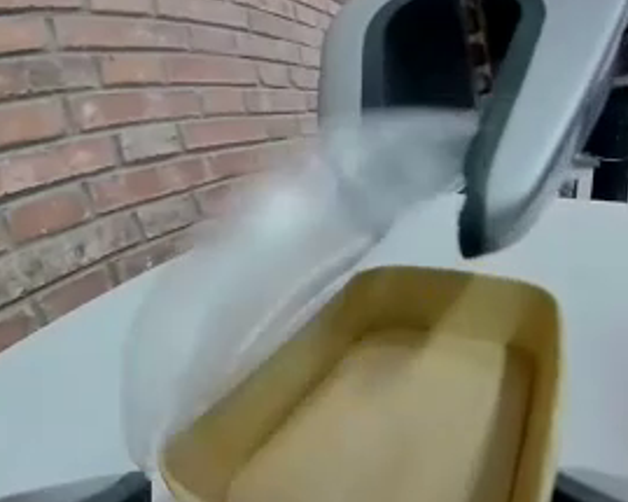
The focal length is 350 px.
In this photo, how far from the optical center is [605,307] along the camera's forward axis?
21.9 cm

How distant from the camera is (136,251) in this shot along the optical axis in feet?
1.736

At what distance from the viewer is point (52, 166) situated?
414 mm

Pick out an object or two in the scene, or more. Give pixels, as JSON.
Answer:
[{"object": "tray", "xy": [379, 456]}, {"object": "clear hinged lid", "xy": [260, 255]}]

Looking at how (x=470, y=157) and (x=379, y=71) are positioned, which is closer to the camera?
(x=470, y=157)

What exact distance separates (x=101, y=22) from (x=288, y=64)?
483 millimetres

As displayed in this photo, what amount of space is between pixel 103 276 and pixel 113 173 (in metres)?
0.150

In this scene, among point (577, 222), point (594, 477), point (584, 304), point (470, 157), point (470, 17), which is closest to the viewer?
point (594, 477)

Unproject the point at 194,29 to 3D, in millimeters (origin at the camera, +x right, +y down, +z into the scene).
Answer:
(-220, -411, 602)

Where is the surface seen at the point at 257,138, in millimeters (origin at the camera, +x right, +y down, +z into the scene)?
(-123, -246, 770)

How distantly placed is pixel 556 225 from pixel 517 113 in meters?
0.398

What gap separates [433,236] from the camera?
1.379ft

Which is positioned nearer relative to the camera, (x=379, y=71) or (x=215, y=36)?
(x=379, y=71)

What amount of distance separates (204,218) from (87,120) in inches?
10.21

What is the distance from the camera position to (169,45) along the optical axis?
0.559 meters

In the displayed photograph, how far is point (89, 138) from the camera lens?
18.04 inches

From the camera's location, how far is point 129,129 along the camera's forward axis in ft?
1.676

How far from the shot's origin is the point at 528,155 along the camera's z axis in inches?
3.64
